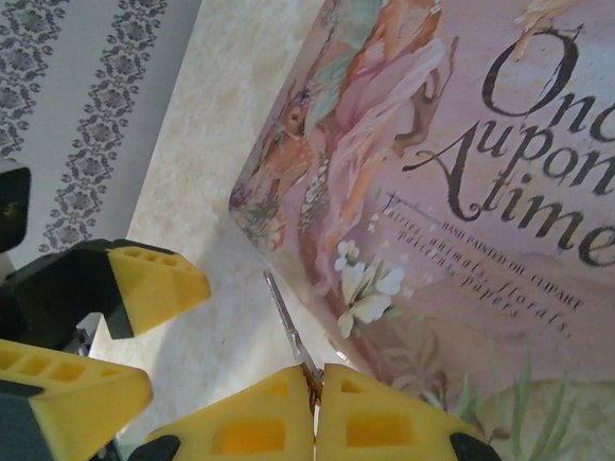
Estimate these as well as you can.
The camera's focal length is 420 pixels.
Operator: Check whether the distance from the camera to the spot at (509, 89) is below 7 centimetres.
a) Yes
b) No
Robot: b) No
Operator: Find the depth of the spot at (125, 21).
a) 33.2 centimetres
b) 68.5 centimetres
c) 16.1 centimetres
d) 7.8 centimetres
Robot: b) 68.5 centimetres
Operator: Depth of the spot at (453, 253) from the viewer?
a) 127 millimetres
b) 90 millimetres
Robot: a) 127 millimetres
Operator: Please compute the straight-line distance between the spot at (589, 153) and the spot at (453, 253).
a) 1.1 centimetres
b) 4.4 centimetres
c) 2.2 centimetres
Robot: b) 4.4 centimetres
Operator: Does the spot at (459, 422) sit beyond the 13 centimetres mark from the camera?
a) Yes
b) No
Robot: b) No
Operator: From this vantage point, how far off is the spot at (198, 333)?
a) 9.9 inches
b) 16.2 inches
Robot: b) 16.2 inches
